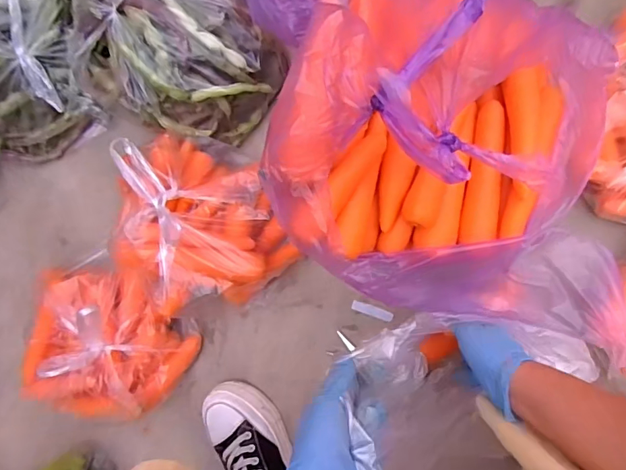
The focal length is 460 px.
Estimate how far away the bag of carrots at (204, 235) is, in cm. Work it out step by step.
Edges: (111, 251), (298, 251)
True size ≈ 24.7 cm
Size in pixels = 298 − 111 = 187 px
Depth = focal length × true size ÷ size in pixels = 460 × 24.7 ÷ 187 = 60.8 cm
